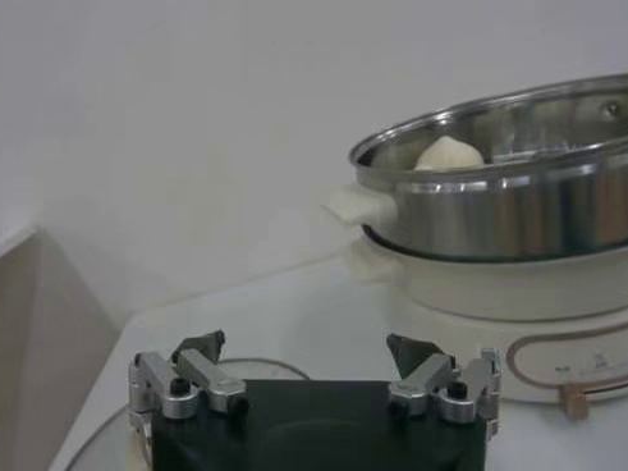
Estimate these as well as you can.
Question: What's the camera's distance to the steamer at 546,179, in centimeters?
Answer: About 28.6 centimeters.

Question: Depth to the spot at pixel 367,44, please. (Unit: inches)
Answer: About 24.7 inches.

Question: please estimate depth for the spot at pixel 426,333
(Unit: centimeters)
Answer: About 40.4 centimeters.

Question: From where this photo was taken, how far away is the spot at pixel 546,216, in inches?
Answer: About 11.6 inches.

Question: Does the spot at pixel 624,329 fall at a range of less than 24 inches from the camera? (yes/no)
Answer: Yes.

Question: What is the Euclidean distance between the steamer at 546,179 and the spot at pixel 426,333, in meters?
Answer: About 0.182 meters.

